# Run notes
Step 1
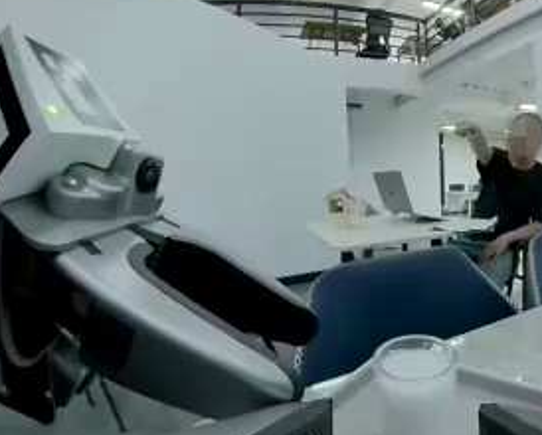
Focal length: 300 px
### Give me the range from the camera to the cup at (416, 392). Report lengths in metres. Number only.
0.14

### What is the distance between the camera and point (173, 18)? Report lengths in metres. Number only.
2.62

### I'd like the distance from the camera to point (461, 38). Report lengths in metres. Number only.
3.09

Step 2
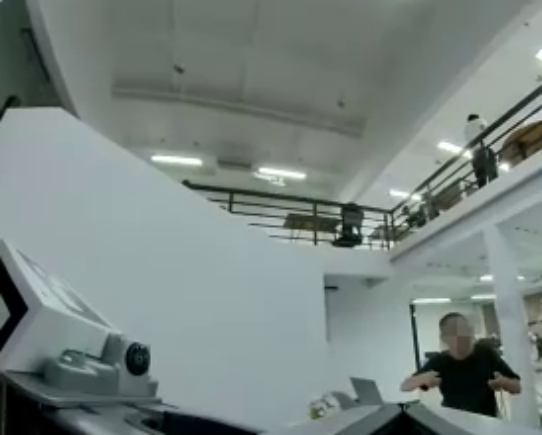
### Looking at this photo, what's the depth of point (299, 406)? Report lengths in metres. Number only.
2.71

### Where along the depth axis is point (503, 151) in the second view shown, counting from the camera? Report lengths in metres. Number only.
2.95

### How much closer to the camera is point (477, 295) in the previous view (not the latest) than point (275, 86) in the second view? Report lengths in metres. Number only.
5.87

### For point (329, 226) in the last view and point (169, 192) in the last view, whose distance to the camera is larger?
point (329, 226) in the last view

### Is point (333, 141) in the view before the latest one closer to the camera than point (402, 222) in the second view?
Yes.

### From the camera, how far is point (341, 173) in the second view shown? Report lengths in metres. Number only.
8.48

